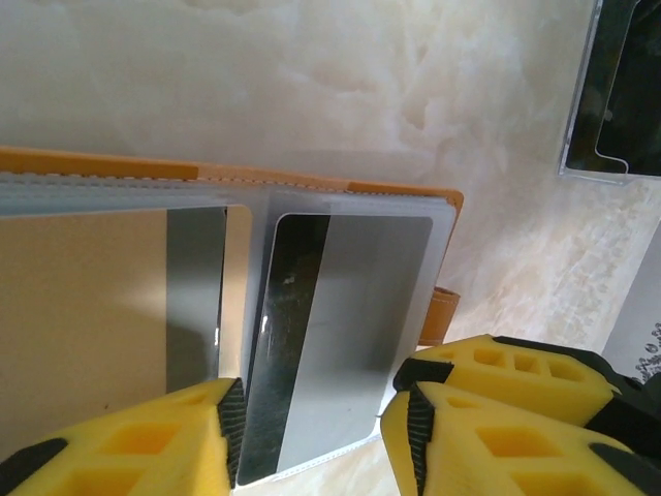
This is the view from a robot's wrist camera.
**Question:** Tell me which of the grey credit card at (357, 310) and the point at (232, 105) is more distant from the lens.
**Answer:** the grey credit card at (357, 310)

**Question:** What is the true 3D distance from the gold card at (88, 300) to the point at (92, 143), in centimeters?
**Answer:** 2.9 cm

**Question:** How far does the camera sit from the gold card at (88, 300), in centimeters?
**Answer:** 7.3 cm

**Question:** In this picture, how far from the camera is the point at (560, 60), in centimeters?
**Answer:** 18.1 cm

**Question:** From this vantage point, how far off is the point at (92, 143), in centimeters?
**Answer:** 7.4 cm

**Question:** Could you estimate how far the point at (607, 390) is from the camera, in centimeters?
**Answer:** 12.3 cm

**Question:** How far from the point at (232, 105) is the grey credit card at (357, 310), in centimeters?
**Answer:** 6.6 cm

